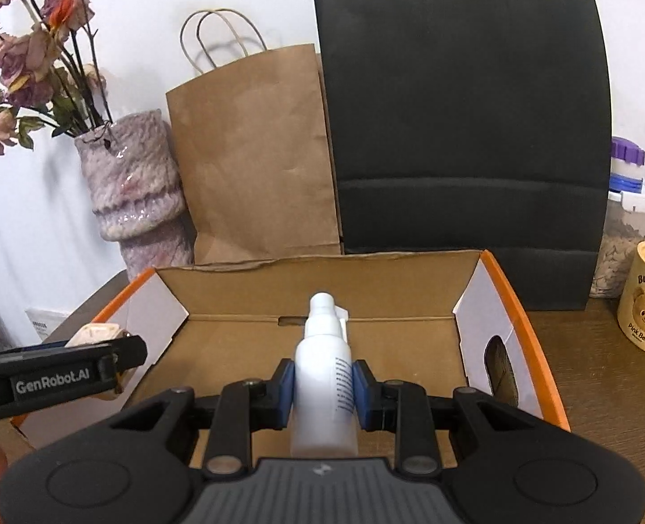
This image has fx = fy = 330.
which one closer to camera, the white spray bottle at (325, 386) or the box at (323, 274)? The white spray bottle
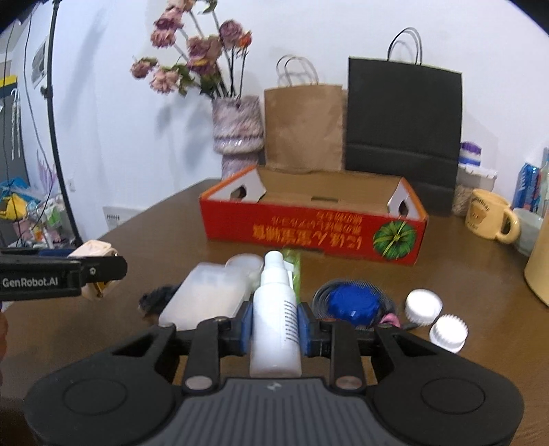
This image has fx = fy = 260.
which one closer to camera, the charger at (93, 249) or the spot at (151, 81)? The charger at (93, 249)
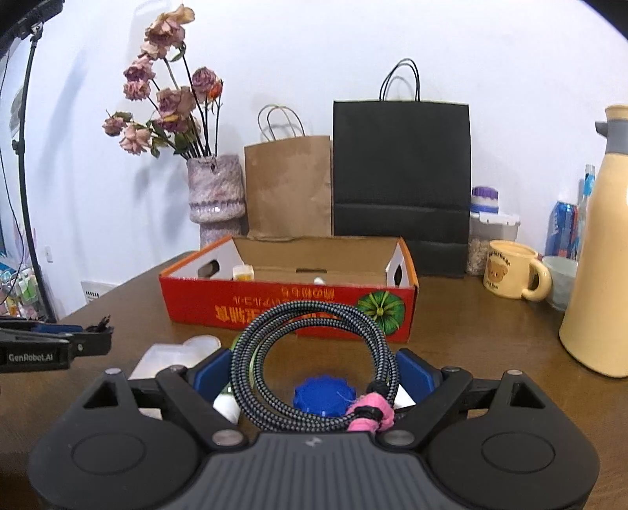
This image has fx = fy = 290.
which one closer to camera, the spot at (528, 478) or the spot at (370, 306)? The spot at (528, 478)
